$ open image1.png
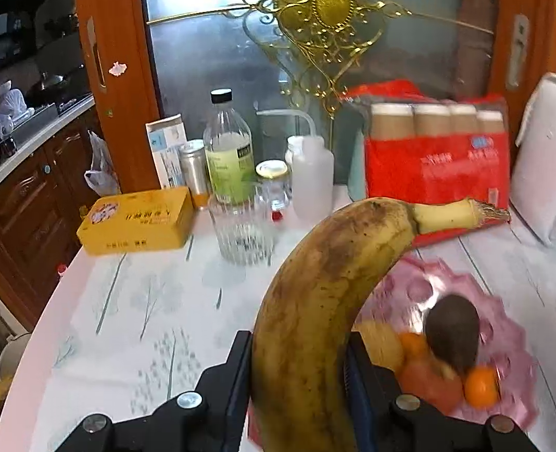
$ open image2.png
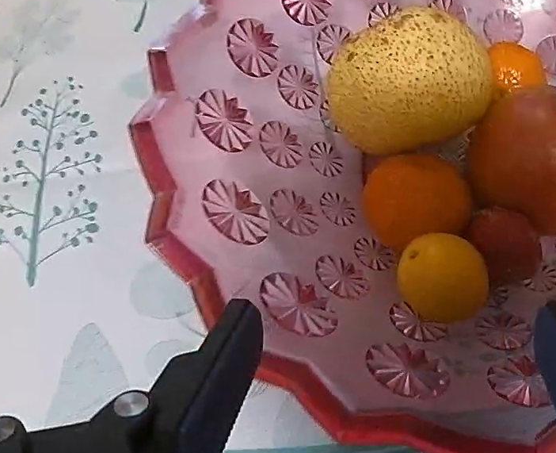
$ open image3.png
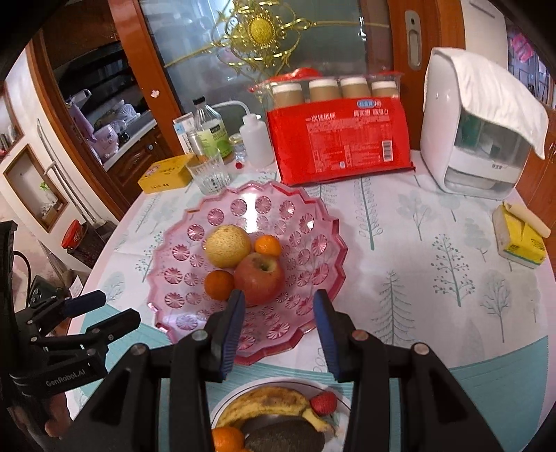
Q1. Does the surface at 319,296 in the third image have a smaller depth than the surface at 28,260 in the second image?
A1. Yes

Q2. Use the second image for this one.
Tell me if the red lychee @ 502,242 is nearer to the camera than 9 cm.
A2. No

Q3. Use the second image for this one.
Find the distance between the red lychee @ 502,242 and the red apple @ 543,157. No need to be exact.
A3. 4 cm

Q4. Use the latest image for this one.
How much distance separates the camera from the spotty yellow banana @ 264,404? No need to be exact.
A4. 18 cm

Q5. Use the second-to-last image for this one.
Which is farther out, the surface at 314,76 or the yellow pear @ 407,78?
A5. The surface at 314,76

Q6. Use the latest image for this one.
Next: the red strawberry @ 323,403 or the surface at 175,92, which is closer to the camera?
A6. The red strawberry @ 323,403

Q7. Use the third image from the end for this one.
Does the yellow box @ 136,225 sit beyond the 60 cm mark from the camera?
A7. No

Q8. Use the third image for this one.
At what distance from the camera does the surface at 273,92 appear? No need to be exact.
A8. 32 cm

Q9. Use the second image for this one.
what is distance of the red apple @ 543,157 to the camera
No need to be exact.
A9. 17 cm

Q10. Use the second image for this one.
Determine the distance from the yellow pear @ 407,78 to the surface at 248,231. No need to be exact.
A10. 8 cm

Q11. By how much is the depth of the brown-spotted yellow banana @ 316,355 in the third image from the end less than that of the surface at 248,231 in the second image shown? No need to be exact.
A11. 9 cm

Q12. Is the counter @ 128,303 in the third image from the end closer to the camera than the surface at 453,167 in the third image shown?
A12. No

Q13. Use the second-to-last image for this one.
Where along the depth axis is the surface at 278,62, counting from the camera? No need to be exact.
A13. 22 cm

